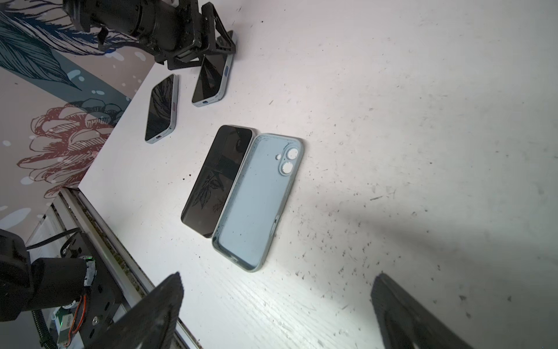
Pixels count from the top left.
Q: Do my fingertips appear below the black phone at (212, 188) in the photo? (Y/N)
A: Y
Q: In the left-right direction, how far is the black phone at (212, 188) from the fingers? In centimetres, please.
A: left by 8.8 centimetres
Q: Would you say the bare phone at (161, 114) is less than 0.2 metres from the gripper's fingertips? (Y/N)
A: N
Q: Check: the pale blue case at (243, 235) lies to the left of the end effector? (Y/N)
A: Y
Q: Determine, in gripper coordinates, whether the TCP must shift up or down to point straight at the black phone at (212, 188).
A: down
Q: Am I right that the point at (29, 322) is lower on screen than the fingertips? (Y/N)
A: Y
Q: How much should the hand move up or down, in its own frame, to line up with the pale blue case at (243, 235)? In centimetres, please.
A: down by 7.9 centimetres
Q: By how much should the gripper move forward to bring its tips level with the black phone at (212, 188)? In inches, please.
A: 6.7 inches
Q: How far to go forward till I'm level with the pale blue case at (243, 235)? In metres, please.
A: 0.113 metres
